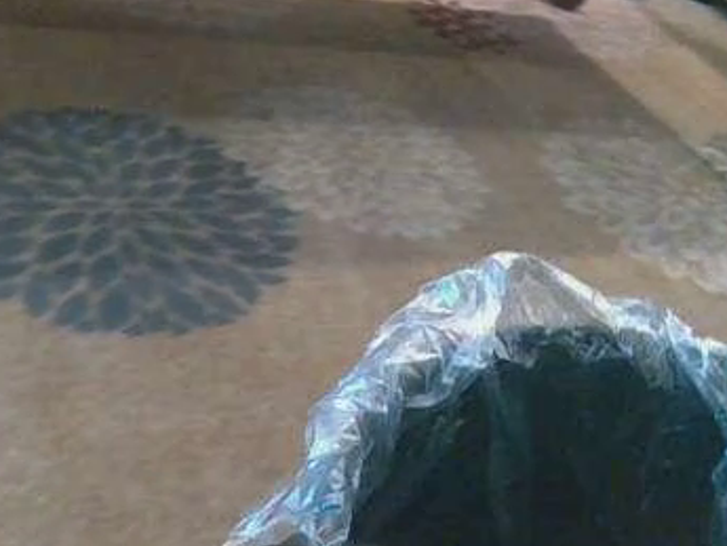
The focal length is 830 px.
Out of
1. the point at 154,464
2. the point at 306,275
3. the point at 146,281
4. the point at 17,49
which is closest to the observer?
the point at 154,464

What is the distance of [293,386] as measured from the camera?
710 mm

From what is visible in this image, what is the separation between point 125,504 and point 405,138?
69.5 centimetres

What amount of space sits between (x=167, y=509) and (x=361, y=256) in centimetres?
39.3

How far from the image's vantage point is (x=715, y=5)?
2.081m

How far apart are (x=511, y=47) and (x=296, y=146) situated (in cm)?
62.6

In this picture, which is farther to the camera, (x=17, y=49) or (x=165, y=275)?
(x=17, y=49)

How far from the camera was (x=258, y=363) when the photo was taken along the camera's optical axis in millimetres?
719

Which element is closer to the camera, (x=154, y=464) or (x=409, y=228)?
(x=154, y=464)

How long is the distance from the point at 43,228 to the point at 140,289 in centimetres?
11.8

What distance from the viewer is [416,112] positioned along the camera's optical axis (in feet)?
3.940

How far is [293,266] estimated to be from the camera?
0.844m

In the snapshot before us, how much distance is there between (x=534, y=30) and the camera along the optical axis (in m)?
1.613

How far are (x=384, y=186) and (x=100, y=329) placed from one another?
0.435 metres

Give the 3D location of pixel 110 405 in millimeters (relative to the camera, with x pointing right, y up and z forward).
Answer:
(-199, -104, 633)

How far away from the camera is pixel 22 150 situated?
0.856 m

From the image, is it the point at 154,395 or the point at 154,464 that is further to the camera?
the point at 154,395

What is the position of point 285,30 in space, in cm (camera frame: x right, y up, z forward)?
(-11.9, 36.2, 129.1)

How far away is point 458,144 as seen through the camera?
3.814ft

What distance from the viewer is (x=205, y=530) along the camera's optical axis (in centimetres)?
57.1

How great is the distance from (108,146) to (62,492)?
465 millimetres

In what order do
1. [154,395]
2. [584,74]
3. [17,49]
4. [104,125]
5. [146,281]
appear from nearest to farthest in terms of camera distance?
[154,395]
[146,281]
[104,125]
[17,49]
[584,74]

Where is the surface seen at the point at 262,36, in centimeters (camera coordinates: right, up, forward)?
(-14.9, 34.2, 124.8)
